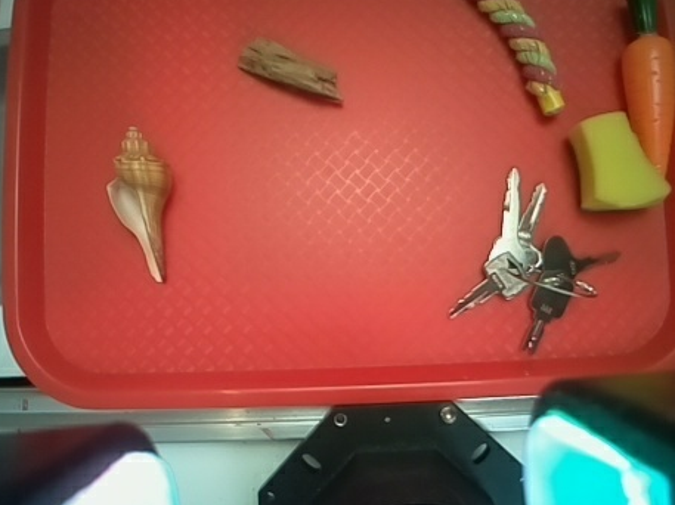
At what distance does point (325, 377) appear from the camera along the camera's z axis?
276 mm

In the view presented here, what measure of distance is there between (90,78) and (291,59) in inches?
4.94

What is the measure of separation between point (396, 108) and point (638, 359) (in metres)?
0.210

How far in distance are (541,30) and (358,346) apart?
22.8cm

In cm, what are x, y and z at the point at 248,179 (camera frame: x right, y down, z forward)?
(-5.3, -4.3, 29.4)

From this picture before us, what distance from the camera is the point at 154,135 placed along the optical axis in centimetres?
29.7

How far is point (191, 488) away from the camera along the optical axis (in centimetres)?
27.6

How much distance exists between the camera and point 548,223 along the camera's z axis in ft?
0.950

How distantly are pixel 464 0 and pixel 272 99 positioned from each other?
13.6cm

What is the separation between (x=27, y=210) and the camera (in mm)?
283

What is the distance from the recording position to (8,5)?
0.310 m

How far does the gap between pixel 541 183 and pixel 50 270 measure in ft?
0.982

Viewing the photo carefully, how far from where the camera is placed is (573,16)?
303mm

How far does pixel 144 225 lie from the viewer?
0.902 ft

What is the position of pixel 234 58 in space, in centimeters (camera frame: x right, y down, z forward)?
(-6.3, -11.8, 30.2)

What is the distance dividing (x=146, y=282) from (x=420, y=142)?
7.19 inches

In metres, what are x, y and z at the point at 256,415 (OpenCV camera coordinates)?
(-0.048, 0.095, 0.280)

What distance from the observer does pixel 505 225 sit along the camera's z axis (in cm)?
28.8
